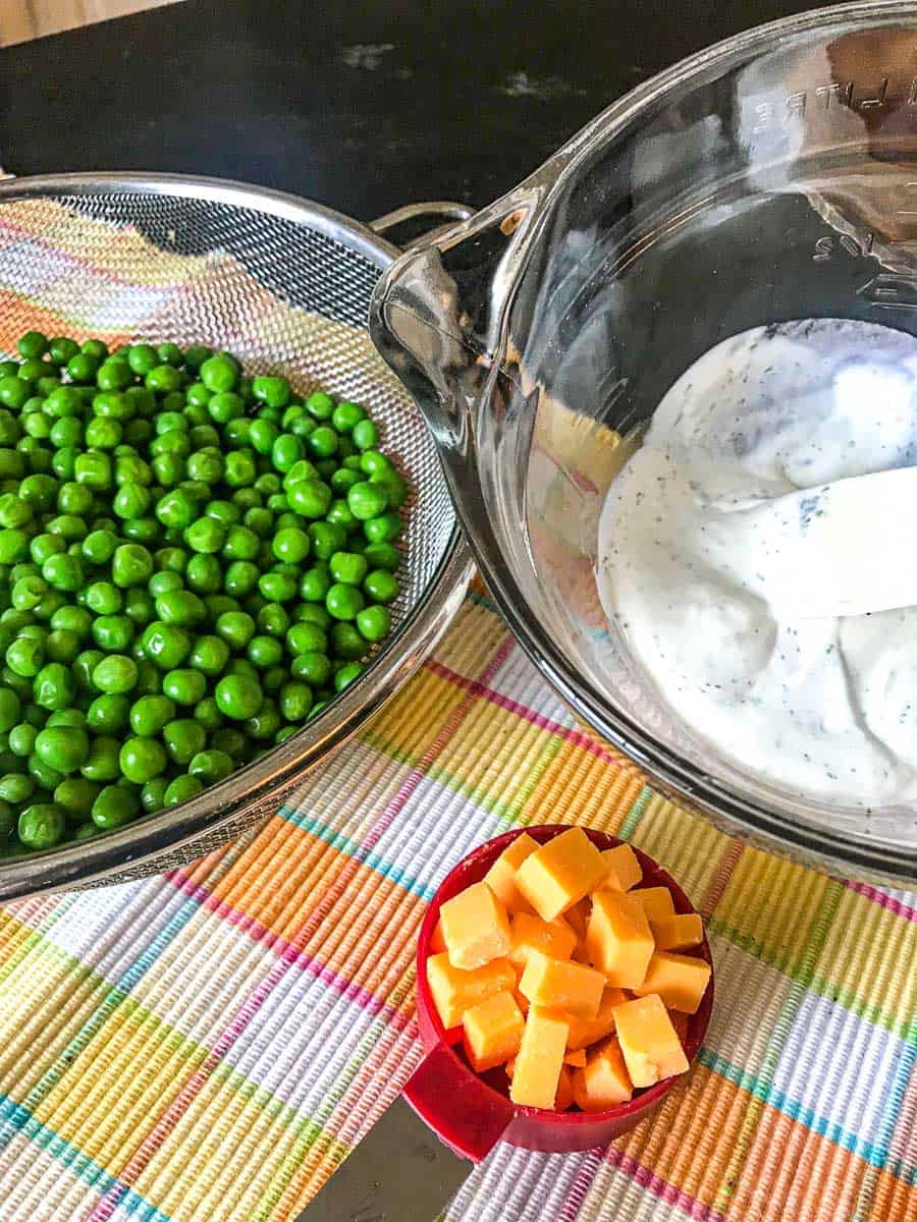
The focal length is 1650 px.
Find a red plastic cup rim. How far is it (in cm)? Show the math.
Location: (446, 1041)
Opposite edges: (469, 853), (652, 1107)
Apparent size = √((652 - 469)² + (1107 - 853)²) = 313 px
True size ≈ 7.0 cm
Depth = focal length · true size / apparent size = 1650 · 7.0 / 313 = 36.9 cm
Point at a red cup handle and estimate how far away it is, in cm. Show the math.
Location: (457, 1105)
Opposite edges: (421, 1062), (494, 1145)
Apparent size = √((494 - 421)² + (1145 - 1062)²) = 111 px
True size ≈ 2.3 cm
Depth = focal length · true size / apparent size = 1650 · 2.3 / 111 = 34.2 cm
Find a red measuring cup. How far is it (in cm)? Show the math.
Location: (487, 1095)
Opposite edges: (477, 1161), (589, 829)
Apparent size = √((589 - 477)² + (1161 - 829)²) = 350 px
True size ≈ 7.4 cm
Depth = focal length · true size / apparent size = 1650 · 7.4 / 350 = 34.9 cm
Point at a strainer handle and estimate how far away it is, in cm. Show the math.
Location: (423, 214)
Opposite edges: (369, 227), (473, 209)
Apparent size = √((473 - 369)² + (227 - 209)²) = 106 px
True size ≈ 3.1 cm
Depth = focal length · true size / apparent size = 1650 · 3.1 / 106 = 48.3 cm
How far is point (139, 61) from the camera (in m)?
0.65
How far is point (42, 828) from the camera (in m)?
0.41
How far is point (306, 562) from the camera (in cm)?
47.1
